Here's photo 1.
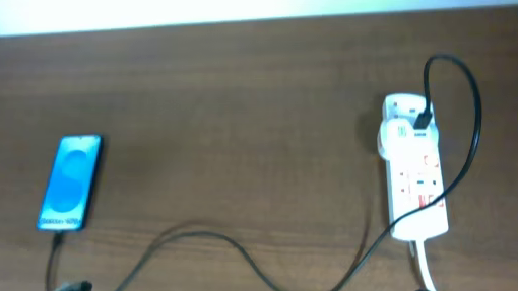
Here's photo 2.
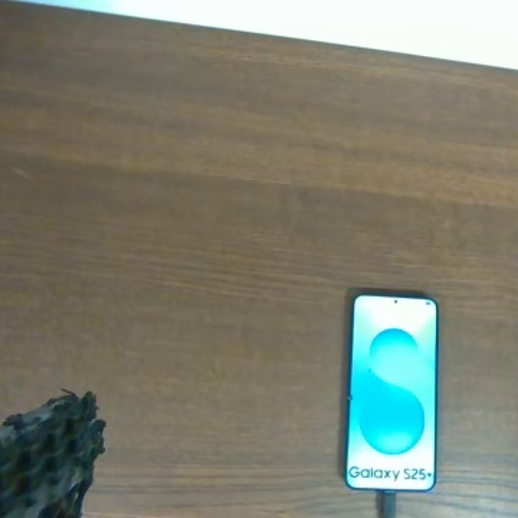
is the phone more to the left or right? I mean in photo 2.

Right.

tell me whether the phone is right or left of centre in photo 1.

Left.

